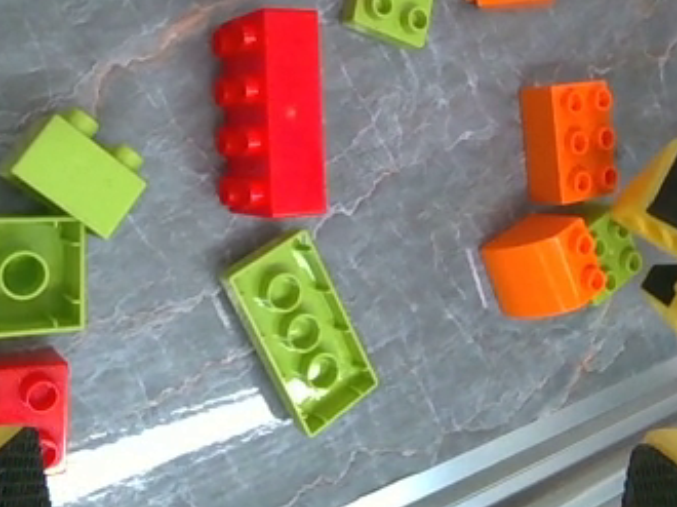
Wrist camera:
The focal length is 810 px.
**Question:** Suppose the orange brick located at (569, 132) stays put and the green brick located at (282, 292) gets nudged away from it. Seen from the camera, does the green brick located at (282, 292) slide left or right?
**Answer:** Left.

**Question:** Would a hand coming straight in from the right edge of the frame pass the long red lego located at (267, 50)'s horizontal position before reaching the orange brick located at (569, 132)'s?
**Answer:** No.

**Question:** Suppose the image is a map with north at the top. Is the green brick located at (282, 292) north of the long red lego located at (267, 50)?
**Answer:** No.

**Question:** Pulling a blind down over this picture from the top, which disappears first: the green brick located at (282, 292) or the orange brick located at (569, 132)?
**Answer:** The orange brick.

